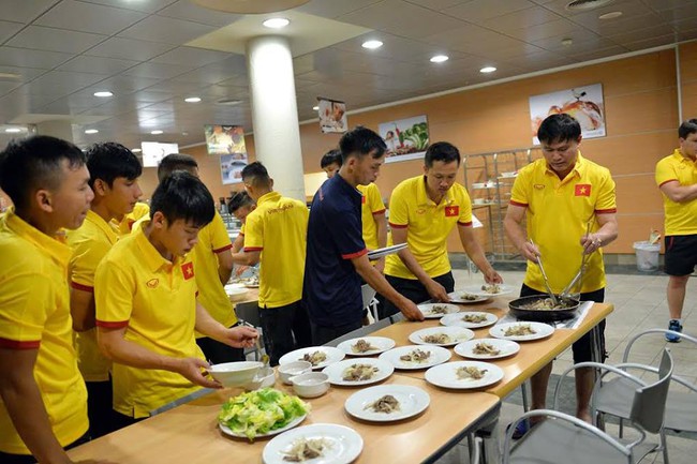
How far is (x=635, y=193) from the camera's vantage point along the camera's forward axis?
7.27 meters

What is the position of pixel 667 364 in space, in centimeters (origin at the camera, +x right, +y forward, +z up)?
(107, 176, -44)

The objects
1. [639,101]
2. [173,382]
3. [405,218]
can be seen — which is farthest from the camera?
[639,101]

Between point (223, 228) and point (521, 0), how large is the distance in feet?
10.7

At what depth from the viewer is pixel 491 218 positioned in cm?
873

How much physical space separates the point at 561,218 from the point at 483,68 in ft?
16.0

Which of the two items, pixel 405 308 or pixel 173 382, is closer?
pixel 173 382

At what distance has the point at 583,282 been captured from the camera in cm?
283

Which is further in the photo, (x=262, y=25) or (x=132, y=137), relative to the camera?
(x=132, y=137)

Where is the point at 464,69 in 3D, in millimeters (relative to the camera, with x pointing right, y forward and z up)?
(1570, 7113, 2199)

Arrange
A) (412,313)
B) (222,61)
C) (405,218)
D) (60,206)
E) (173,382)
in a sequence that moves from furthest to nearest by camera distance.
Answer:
(222,61) → (405,218) → (412,313) → (173,382) → (60,206)

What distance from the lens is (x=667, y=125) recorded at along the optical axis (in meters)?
6.96

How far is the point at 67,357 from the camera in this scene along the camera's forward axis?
1.49m

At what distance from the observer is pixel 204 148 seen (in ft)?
44.3

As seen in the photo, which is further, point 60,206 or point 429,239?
point 429,239

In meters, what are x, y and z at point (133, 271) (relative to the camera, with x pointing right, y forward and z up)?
(-0.69, 1.69, -0.13)

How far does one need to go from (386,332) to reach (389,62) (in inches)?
183

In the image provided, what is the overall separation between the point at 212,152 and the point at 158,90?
1.70m

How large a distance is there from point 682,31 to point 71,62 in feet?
21.7

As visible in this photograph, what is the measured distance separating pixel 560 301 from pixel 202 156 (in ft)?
40.5

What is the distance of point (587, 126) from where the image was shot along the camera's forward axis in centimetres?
750

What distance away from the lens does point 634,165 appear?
7.27 meters

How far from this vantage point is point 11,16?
3742 millimetres
